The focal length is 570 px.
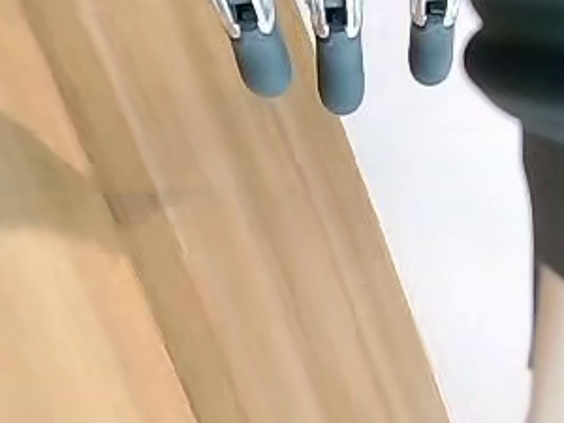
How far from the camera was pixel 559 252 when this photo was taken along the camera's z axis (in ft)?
0.228

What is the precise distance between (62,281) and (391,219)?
108mm

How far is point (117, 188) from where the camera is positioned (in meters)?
0.137

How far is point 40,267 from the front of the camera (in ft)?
0.355

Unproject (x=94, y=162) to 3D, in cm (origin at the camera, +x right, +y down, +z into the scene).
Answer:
(-4.2, -1.2, 13.8)

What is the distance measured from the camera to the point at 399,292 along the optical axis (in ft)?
0.502

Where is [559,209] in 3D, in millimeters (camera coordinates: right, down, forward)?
(35, 0, 66)

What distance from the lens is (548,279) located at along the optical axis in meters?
0.073

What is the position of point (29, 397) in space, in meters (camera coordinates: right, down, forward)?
(-0.034, 0.025, 0.086)

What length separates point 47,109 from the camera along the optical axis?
0.132 m

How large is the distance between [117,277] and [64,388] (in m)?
0.041

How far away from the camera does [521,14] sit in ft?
0.153

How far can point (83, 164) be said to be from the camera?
5.71 inches

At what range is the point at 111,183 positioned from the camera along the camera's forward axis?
137 millimetres
